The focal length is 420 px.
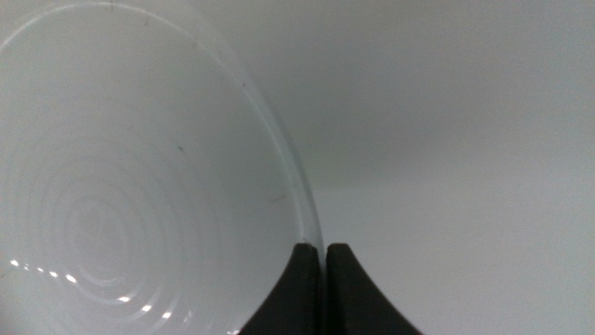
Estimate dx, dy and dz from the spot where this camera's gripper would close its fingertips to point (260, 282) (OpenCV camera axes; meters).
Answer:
(-0.018, 0.005, 0.015)

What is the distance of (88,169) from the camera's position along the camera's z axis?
0.452 ft

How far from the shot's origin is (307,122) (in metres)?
0.271

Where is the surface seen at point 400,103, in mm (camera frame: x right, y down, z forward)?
(62, -38, 254)

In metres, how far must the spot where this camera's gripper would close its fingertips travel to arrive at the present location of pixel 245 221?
0.031

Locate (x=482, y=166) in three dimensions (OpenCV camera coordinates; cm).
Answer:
(10.2, 0.0, 23.3)

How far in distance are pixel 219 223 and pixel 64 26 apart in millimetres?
77

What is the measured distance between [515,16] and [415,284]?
0.161m

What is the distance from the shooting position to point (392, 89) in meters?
0.256

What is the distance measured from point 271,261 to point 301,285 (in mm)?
42

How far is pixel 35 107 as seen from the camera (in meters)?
0.136

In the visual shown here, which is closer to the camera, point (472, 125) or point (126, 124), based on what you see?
point (126, 124)

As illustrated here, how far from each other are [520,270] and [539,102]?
0.296 feet

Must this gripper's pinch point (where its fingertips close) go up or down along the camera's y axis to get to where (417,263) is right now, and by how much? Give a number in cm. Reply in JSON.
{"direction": "down", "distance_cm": 2.2}

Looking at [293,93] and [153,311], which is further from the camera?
[293,93]

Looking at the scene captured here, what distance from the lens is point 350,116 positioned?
263 mm

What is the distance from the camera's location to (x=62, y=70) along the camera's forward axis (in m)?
0.132

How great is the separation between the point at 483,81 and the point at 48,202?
221 millimetres

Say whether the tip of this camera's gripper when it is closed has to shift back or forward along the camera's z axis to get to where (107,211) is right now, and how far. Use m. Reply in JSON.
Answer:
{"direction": "forward", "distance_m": 0.021}

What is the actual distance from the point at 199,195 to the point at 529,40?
0.206m

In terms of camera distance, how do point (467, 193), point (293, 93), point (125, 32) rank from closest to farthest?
point (125, 32)
point (467, 193)
point (293, 93)

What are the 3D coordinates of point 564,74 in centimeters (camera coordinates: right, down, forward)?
(14.4, -4.9, 22.7)

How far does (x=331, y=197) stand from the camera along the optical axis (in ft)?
0.853

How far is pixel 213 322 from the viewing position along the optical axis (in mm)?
136

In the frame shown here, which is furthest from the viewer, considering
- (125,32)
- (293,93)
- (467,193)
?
(293,93)

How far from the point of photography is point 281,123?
0.905ft

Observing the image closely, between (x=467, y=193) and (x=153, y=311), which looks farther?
(x=467, y=193)
